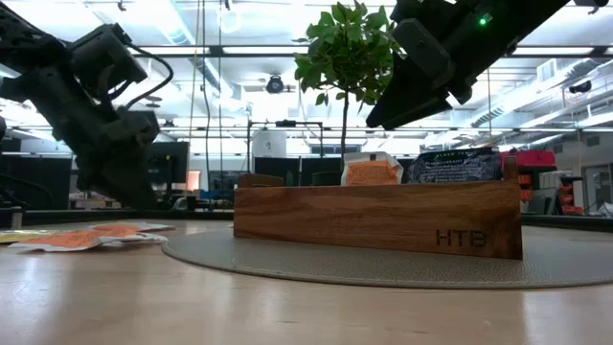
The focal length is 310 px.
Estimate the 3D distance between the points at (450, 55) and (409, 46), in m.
0.031
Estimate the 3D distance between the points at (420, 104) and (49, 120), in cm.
42.6
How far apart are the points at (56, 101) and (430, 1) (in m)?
0.426
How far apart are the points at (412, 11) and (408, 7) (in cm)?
1.2
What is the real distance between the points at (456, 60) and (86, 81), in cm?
41.9
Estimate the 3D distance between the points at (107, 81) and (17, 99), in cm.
11.0
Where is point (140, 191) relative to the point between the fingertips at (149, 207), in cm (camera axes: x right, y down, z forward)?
0.2, -2.4, -2.8
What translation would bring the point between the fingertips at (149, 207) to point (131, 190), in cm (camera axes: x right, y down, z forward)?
-0.5, -2.5, -3.6
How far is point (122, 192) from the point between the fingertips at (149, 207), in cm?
4.5
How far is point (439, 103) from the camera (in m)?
0.350
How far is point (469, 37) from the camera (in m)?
0.277
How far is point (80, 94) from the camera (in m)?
0.390
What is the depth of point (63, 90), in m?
0.376
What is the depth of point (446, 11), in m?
0.285
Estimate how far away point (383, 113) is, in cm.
32.0
